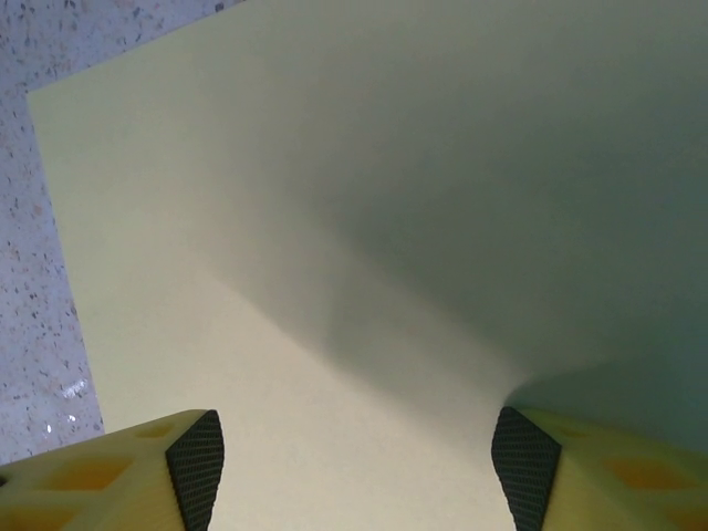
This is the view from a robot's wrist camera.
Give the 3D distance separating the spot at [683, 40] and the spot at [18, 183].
Around 0.204m.
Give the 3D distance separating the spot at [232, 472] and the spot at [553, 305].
Around 0.113m.
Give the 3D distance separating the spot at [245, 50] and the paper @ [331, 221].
Around 0.046m.
